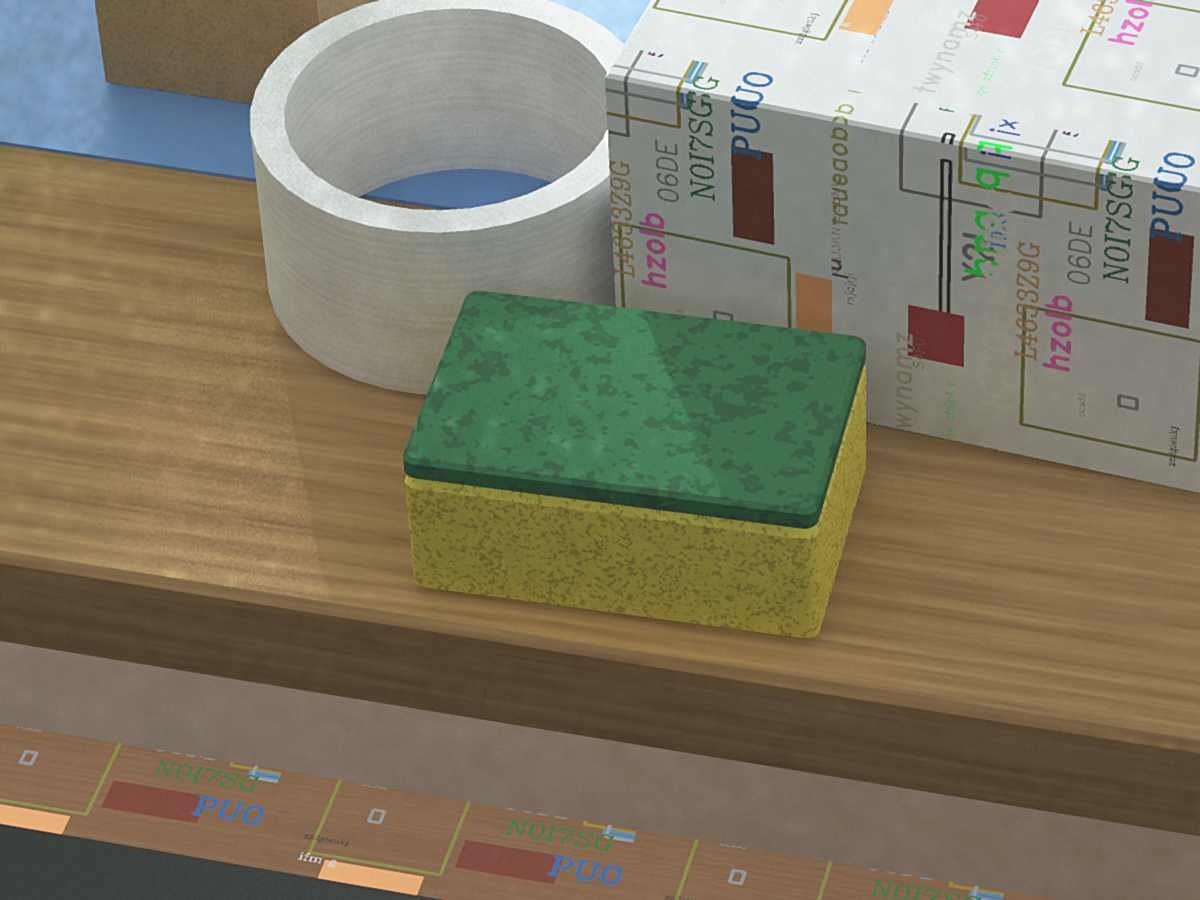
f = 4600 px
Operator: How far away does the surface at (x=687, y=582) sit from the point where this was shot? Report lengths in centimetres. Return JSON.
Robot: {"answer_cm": 98}
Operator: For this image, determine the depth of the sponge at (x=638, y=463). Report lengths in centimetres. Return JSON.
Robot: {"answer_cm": 98}
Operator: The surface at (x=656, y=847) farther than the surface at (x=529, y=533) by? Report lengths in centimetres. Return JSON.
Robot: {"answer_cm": 124}
